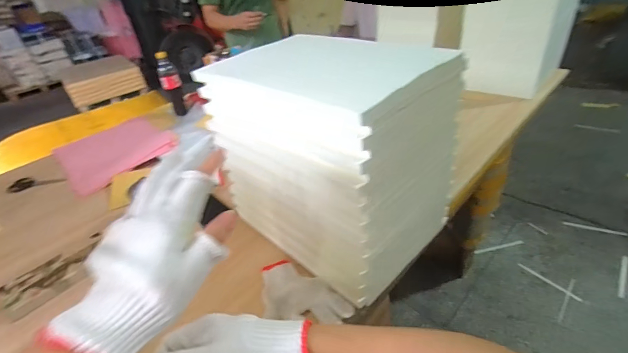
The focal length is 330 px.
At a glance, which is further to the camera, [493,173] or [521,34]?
[493,173]

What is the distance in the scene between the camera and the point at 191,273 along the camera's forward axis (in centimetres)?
23.5

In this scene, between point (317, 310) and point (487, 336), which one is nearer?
point (317, 310)

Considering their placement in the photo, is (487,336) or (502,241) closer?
(487,336)

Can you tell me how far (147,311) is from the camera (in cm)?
22.0

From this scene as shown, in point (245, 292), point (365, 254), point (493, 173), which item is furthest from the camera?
point (493, 173)

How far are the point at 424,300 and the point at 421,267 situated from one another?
0.459 ft

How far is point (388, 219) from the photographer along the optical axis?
49.7cm

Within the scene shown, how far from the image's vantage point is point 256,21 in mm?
1628

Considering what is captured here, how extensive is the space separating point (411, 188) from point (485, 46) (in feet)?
2.941

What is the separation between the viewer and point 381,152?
0.416 metres

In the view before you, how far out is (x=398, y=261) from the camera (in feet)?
1.940

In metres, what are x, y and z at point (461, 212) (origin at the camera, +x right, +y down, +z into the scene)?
(0.609, 0.151, 1.372)

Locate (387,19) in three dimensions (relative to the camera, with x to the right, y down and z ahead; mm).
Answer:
(303, -645, 1368)

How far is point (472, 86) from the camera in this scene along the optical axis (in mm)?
1214

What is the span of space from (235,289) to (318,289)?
0.160 m

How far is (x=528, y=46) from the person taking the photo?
1057mm

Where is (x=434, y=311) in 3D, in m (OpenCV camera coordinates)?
(0.510, 0.568, 1.401)

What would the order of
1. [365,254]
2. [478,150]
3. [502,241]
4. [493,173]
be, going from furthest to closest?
[502,241]
[493,173]
[478,150]
[365,254]

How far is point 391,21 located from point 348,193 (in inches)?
46.23

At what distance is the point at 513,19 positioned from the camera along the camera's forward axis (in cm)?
105.9

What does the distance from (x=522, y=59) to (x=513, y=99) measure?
125 millimetres

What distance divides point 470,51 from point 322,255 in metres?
1.003
